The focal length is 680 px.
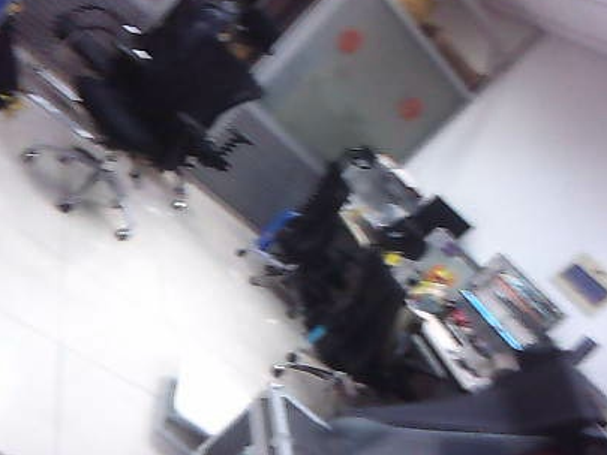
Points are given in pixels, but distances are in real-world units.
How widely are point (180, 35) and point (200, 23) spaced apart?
0.117 metres

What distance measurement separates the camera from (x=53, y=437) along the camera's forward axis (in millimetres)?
1912

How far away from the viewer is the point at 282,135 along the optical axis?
502.1 cm

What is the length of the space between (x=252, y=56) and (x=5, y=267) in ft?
5.797

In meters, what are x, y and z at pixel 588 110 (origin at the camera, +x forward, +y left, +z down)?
(4.569, -1.804, -0.742)

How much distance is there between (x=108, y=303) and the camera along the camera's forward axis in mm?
2782

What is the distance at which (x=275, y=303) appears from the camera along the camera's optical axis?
4.492 m

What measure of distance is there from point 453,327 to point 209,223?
1.791m

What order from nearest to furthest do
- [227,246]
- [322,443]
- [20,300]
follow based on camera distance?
[322,443] → [20,300] → [227,246]

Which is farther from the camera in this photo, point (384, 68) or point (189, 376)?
point (384, 68)

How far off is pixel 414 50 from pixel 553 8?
0.921m

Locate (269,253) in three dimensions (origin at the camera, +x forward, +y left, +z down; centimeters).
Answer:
(482.6, 24.5, 18.7)

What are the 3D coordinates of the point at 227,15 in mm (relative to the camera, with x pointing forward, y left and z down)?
(3558, 397, -1090)

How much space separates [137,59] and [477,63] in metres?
2.901

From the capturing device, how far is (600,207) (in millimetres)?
4117

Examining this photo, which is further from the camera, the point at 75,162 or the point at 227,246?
the point at 227,246

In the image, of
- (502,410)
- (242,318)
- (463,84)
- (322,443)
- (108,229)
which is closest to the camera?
(502,410)

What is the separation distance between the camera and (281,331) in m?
4.130

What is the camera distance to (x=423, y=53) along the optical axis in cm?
508.4

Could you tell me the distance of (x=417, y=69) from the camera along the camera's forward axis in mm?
5120

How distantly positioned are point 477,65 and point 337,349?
8.843ft

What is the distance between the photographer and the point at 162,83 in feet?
10.993

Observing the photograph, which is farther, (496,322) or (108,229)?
(496,322)
